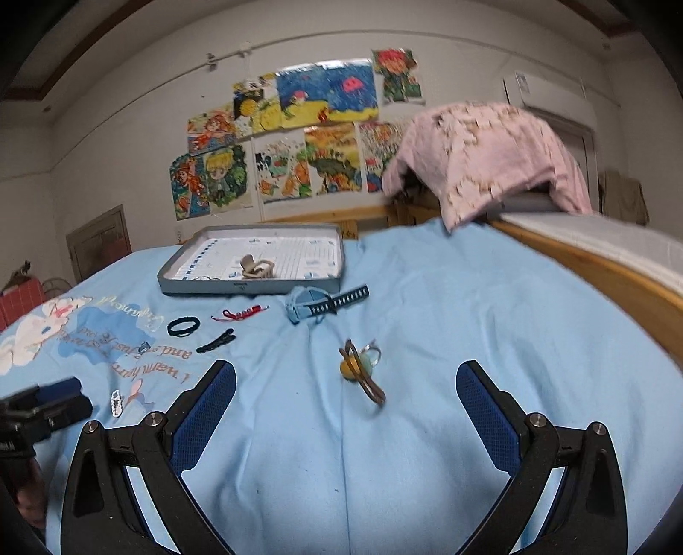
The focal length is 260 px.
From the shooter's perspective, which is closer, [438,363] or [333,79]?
[438,363]

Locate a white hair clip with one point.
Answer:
(116, 401)

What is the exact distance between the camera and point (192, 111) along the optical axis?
3.431ft

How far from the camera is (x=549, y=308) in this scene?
0.593 ft

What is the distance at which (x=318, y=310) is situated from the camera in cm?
32.9

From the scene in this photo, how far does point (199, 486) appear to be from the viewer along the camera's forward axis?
0.383 feet

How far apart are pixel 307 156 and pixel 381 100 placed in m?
0.492

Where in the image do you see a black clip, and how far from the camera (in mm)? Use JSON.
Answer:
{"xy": [216, 341], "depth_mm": 297}

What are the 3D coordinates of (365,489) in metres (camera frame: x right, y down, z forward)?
(0.013, 0.117, 0.120)

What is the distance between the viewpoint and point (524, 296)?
0.210m

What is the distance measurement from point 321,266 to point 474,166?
1.294 feet

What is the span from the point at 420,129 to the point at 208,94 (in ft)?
4.006

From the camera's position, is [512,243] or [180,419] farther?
[512,243]

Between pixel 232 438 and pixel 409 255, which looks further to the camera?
pixel 409 255

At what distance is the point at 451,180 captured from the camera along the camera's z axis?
0.486m

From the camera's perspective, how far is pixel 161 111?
1.020m

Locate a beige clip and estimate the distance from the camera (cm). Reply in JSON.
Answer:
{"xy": [255, 266], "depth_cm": 43.8}

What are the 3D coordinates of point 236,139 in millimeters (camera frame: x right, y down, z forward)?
(-561, -782, 1132)

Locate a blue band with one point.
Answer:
(316, 304)

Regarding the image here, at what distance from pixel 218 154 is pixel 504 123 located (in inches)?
51.60

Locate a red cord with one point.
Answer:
[239, 315]

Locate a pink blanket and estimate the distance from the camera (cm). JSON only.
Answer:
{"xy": [487, 157], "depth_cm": 46.4}

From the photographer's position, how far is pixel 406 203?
112.5 cm
